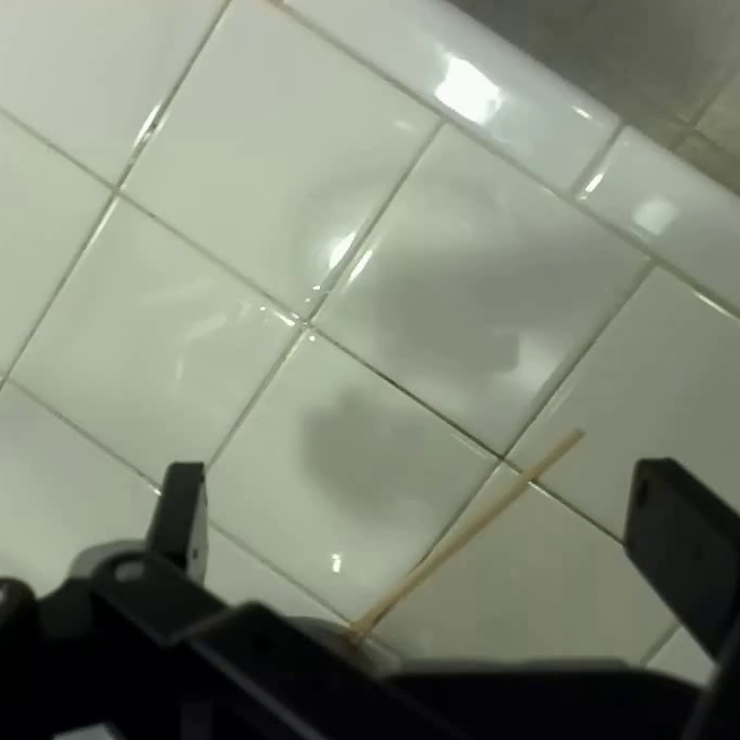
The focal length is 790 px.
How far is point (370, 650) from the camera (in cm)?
38.8
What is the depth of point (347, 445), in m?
0.377
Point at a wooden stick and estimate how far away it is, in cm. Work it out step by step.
Location: (448, 547)
Endpoints: (348, 639), (579, 428)
Span in pixels = √((579 − 348)² + (639 − 428)²) = 313 px
Physical span ≈ 14.9 cm
Distance from the camera = focal length × physical span ÷ span in pixels = 790 × 14.9 ÷ 313 = 37.6 cm
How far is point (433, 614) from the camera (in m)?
0.382
